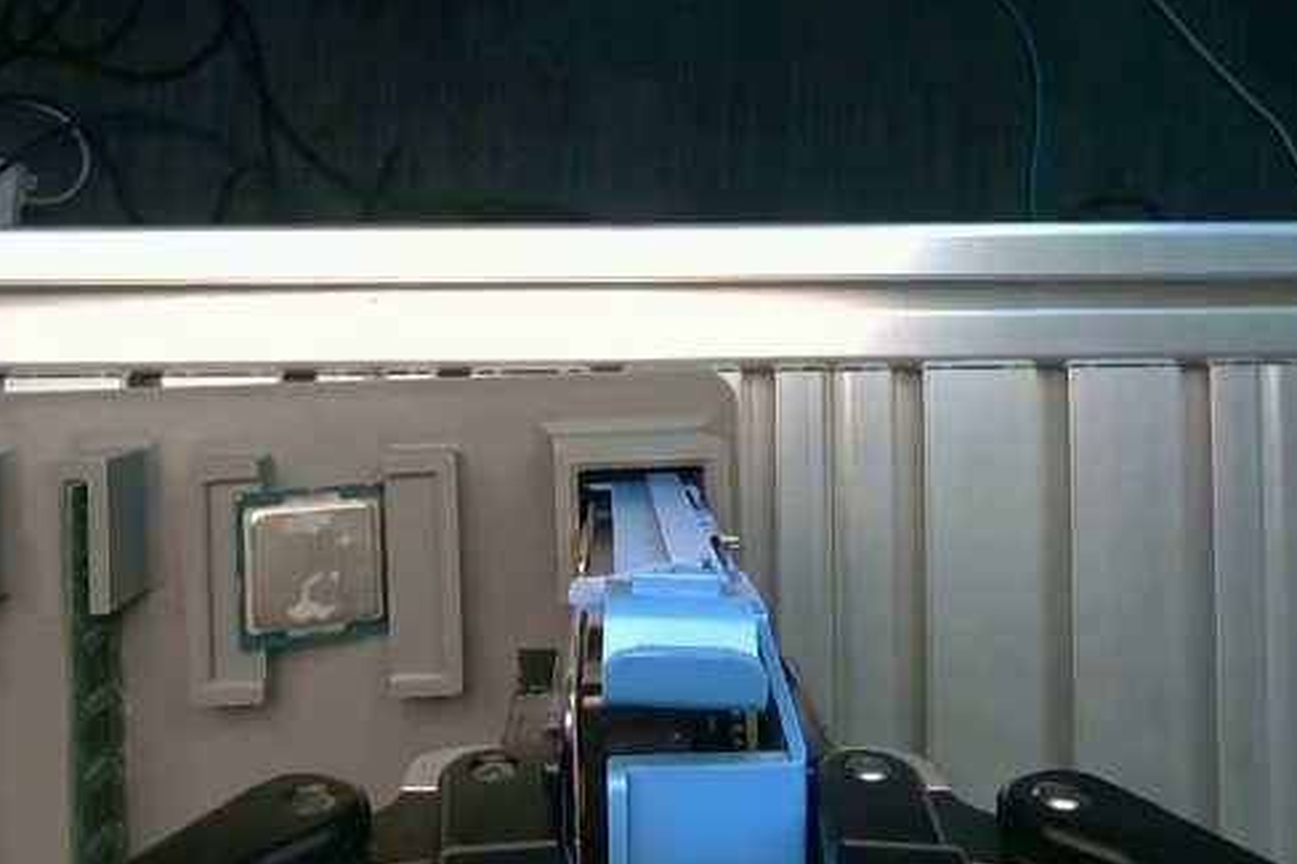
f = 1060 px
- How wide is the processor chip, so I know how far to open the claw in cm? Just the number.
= 3.4
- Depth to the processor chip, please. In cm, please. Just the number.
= 25.4
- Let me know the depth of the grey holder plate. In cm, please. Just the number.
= 26.0
